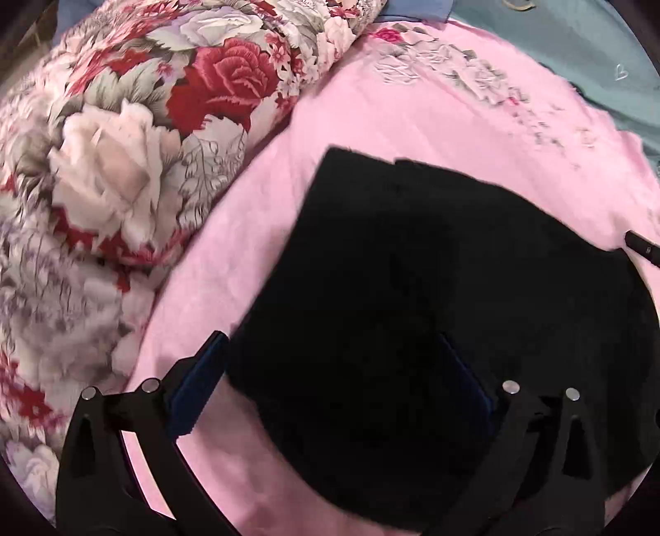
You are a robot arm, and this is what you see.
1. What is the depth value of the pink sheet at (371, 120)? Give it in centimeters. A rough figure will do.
Its depth is about 18 cm.
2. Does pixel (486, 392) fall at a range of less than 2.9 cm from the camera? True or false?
False
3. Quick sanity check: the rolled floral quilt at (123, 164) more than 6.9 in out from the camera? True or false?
False
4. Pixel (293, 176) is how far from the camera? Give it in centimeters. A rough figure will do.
The depth is 15 cm.
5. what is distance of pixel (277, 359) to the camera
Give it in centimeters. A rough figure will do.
Its depth is about 11 cm.
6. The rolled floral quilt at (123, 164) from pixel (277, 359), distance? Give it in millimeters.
Somewhere around 110 mm.
